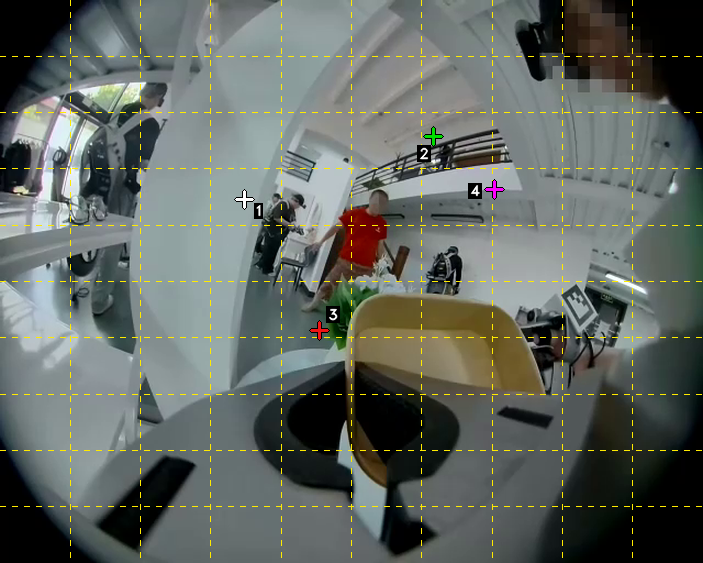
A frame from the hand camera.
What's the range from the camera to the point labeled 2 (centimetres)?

314 cm

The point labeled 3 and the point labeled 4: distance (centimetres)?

282 cm

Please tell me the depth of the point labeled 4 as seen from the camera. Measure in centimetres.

159 cm

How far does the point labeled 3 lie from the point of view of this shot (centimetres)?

182 cm

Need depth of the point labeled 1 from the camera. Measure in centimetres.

22 cm

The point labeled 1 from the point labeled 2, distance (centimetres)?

508 cm

